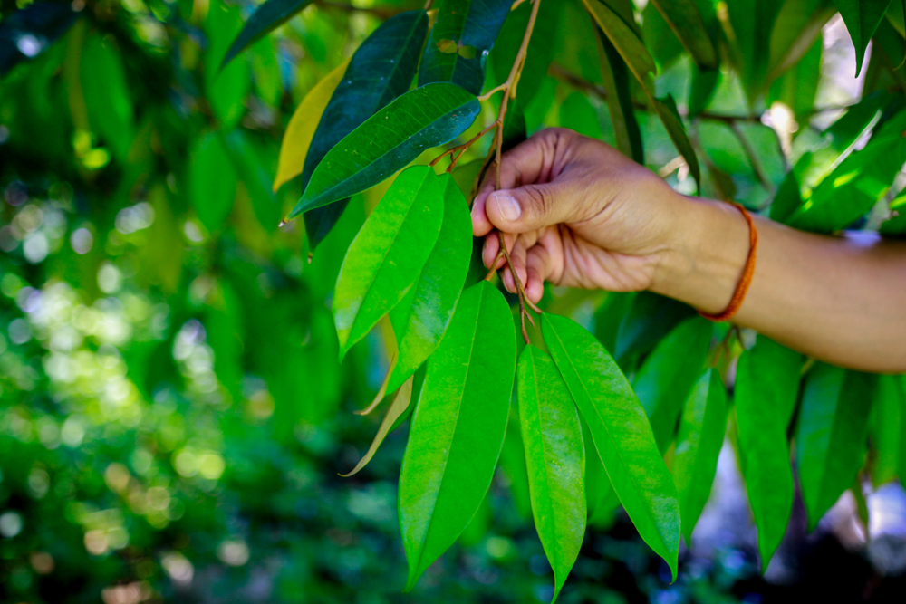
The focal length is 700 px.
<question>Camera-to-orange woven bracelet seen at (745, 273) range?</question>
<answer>0.411 metres</answer>
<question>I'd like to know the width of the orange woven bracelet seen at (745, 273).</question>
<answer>0.006 metres</answer>
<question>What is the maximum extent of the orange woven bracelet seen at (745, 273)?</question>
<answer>0.062 metres</answer>
